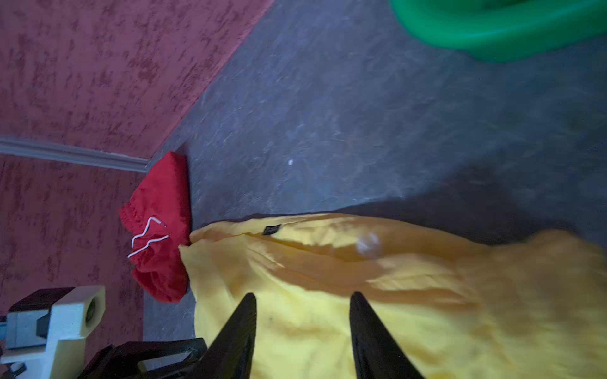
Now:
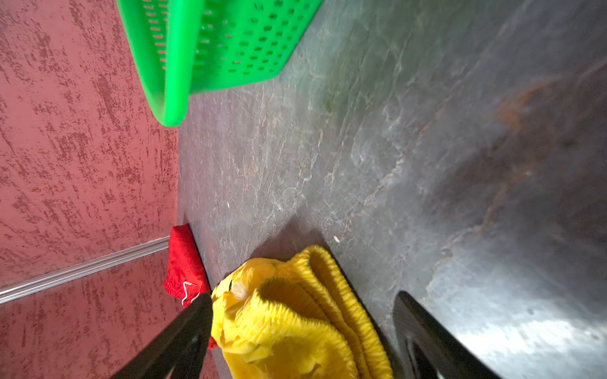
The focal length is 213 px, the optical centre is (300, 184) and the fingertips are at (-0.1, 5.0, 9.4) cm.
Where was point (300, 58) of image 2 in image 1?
[550, 59]
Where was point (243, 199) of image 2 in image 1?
[328, 166]
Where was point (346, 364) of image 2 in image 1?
out of view
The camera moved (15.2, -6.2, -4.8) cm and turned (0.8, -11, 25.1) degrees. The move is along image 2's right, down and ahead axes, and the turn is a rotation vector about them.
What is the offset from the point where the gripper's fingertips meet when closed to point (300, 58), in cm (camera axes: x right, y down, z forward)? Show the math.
Match in image 1: (550, 59)
Lens distortion: small
Corrected for the turn = (550, 59) rotated by (-0.8, 11, -25.1) degrees = (562, -97)
Disparity in x = 562 - 300 = 262 px
Pixels from centre = 562 - 300 = 262 px
Depth = (focal length * move right - pixels from centre * move ahead) / disparity = (213 * 15.2 - 262 * (-4.8)) / 262 = (3237.6 - (-1257.6)) / 262 = 4495.2 / 262 = 17.2 cm
Right of the camera ≈ 0.0 cm
Down from the camera ≈ -9.5 cm
From the fingertips = (right, down, depth) - fingertips = (0.0, -9.5, 17.2) - (-0.1, 5.0, 9.4) = (0.1, -14.5, 7.8) cm
Between the fingers? no
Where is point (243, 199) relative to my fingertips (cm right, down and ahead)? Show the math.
Match in image 1: (328, 166)
Lens distortion: small
Corrected for the turn = (328, 166) rotated by (-0.8, 11, -25.1) degrees = (360, 149)
Disparity in x = 360 - 243 = 117 px
Pixels from centre = 360 - 300 = 60 px
Depth = (focal length * move right - pixels from centre * move ahead) / disparity = (213 * 15.2 - 60 * (-4.8)) / 117 = (3237.6 - (-288)) / 117 = 3525.6 / 117 = 30.1 cm
Right of the camera = (x - centre x) * depth / focal length = (243 - 300) * 30.1 / 213 = -8.1 cm
Down from the camera = (y - centre y) * depth / focal length = (199 - 184) * 30.1 / 213 = 2.1 cm
From the fingertips = (right, down, depth) - fingertips = (-8.1, 2.1, 30.1) - (-0.1, 5.0, 9.4) = (-8.0, -2.9, 20.7) cm
Between the fingers? no
